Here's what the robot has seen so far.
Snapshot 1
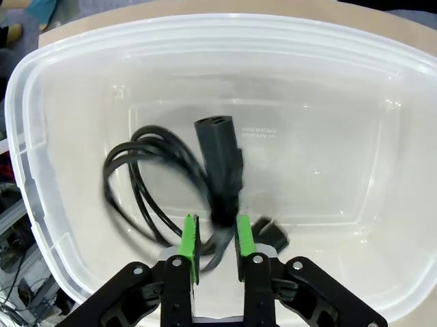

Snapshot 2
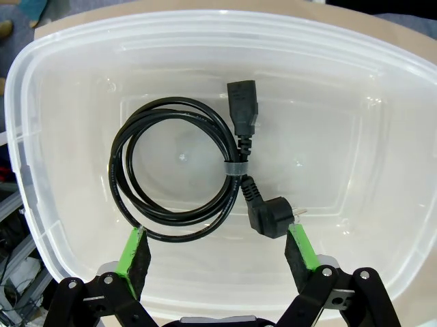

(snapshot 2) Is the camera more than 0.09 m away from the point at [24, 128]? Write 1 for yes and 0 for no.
1

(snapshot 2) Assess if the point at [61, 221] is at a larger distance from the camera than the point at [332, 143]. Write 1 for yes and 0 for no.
0

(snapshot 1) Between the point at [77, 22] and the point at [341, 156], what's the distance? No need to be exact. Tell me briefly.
0.31 m or so.

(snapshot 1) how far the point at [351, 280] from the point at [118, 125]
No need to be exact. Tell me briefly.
About 0.27 m apart.

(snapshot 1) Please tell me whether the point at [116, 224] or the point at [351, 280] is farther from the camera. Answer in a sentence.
That's the point at [116, 224].

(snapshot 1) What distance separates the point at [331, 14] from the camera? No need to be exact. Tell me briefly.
About 0.18 m.

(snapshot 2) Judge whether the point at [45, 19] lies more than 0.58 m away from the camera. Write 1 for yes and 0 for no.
1

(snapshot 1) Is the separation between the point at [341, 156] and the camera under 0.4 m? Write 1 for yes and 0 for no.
1

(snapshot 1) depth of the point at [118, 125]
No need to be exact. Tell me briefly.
Around 0.22 m.

